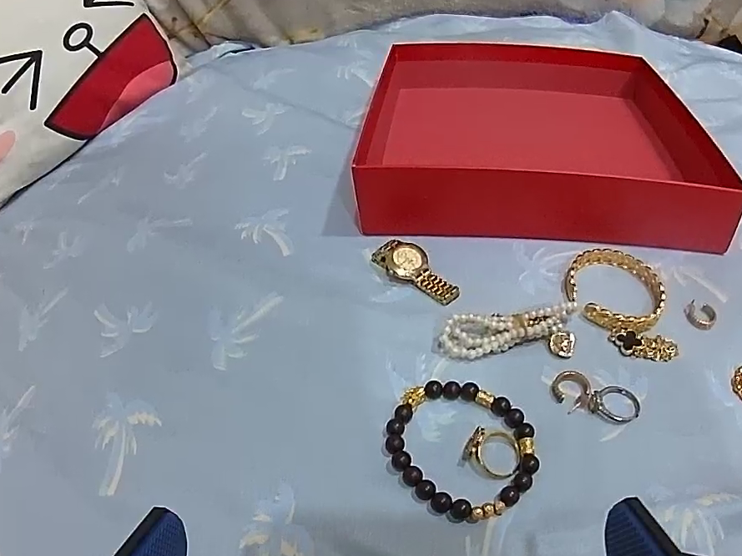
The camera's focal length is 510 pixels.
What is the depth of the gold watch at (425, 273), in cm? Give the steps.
True span ≈ 5.1 cm
Opposite edges: (378, 248), (459, 291)
Apparent span = √((459 - 378)² + (291 - 248)²) = 92 px
Distance = focal length × true span / apparent span = 510 × 5.1 / 92 = 28.3 cm
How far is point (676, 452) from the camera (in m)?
0.198
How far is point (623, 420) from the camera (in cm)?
20.9
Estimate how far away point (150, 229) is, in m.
0.337
